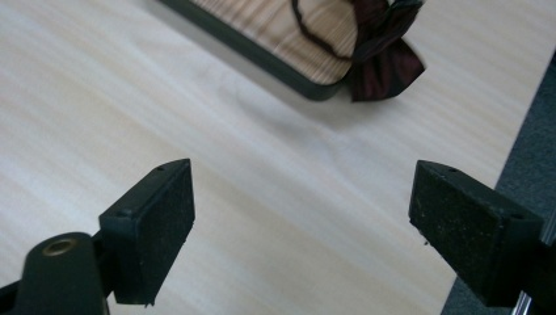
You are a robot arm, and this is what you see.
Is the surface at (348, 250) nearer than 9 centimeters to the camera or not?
no
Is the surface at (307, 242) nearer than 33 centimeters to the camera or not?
yes
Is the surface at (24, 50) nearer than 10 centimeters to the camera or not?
no
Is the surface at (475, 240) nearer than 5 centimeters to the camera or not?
no
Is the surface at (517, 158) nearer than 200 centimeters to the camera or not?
yes
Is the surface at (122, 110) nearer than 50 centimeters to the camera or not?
yes
